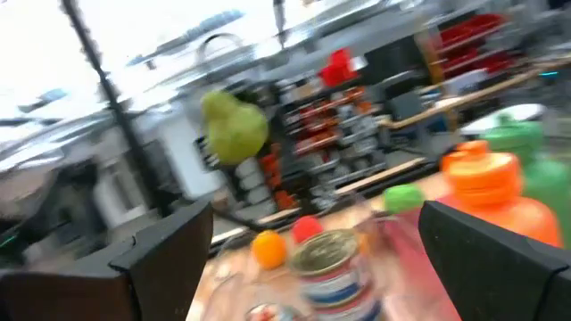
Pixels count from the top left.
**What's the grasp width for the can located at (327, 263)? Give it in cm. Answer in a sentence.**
Edge to edge, the can located at (327, 263) spans 7.1cm.

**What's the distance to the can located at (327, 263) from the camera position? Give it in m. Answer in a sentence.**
The camera is separated from the can located at (327, 263) by 0.299m.

